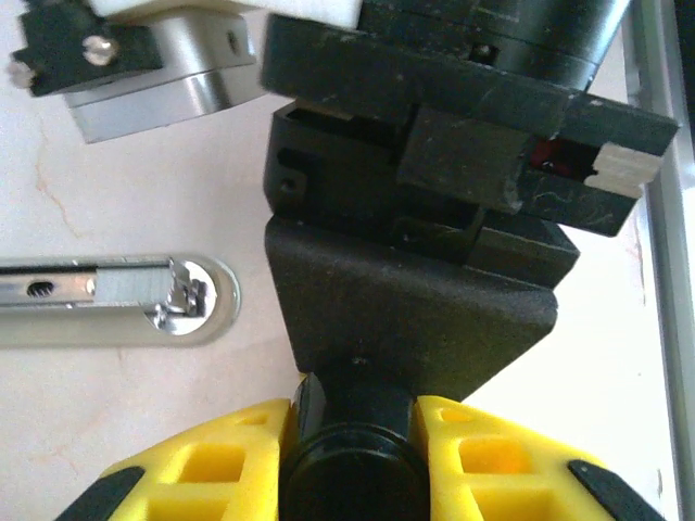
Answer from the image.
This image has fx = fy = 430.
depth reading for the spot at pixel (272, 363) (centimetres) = 16.8
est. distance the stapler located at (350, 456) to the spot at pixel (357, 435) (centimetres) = 0.3
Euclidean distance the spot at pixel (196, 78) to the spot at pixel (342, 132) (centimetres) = 3.9
